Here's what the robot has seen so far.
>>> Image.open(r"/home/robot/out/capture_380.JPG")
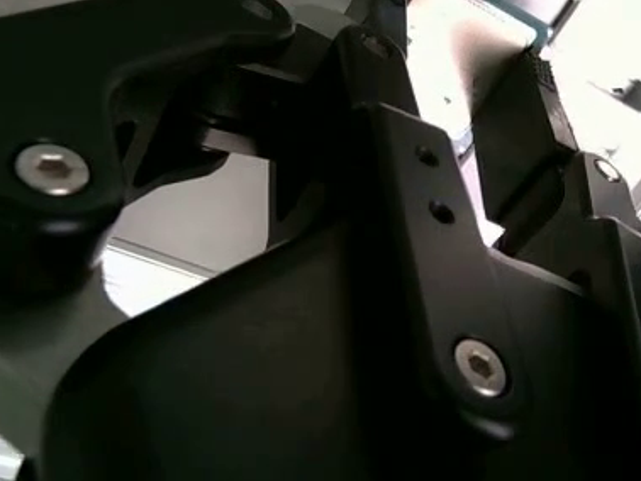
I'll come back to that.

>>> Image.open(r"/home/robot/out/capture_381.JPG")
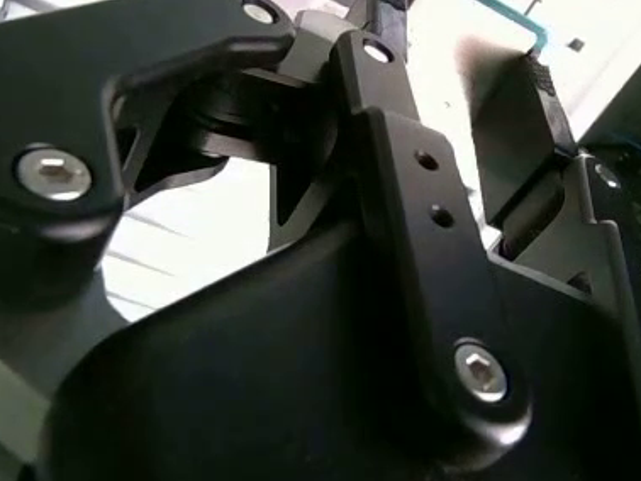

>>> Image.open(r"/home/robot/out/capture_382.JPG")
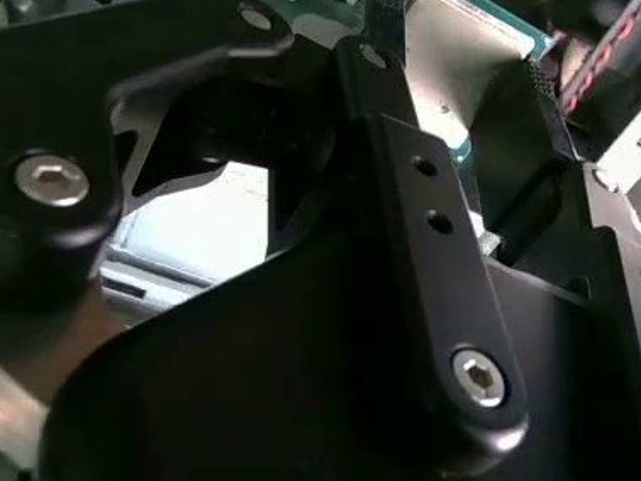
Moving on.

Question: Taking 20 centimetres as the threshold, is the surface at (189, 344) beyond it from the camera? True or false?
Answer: False.

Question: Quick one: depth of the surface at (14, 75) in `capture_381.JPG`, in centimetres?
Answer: 7.8 centimetres.

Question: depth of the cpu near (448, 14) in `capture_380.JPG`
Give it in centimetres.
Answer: 14.4 centimetres.

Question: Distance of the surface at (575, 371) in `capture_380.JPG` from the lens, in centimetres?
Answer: 8.4 centimetres.

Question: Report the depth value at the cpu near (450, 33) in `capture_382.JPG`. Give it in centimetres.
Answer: 14.6 centimetres.

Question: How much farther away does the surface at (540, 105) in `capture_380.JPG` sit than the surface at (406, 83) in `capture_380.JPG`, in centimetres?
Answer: 2.9 centimetres.

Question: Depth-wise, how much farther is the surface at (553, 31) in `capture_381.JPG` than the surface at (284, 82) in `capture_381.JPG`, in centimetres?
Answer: 25.5 centimetres.

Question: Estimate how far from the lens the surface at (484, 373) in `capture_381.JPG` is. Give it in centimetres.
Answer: 6.9 centimetres.

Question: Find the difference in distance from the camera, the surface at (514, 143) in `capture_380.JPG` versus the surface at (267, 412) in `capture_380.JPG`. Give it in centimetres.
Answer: 7.6 centimetres.

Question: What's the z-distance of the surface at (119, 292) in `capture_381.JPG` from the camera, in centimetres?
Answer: 51.6 centimetres.

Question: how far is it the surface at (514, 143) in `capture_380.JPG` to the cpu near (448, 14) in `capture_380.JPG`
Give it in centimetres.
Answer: 3.2 centimetres.

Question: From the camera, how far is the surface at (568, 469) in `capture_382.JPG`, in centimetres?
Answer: 7.3 centimetres.

